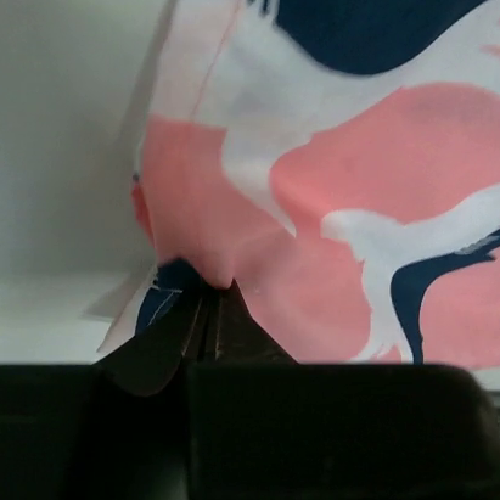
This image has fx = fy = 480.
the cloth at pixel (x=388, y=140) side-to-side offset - right by 2 in
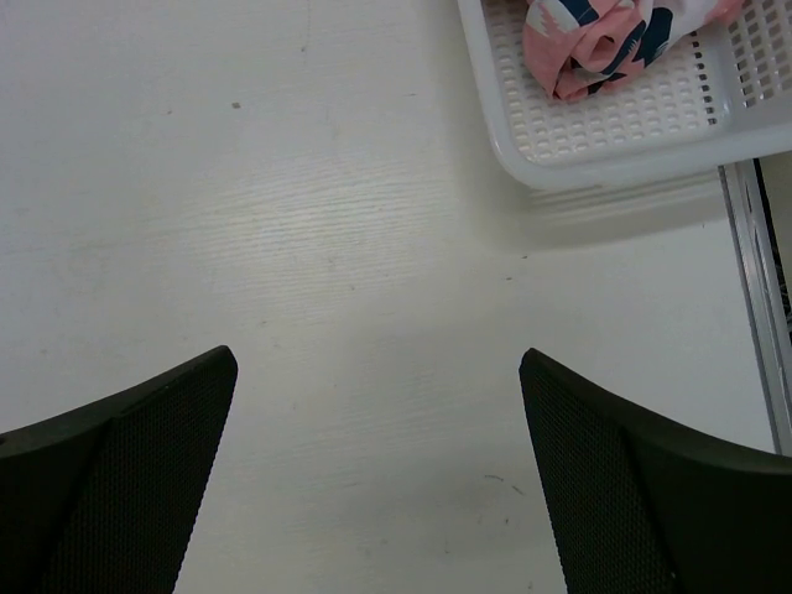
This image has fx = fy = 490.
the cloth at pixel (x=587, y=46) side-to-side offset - right by 5 in
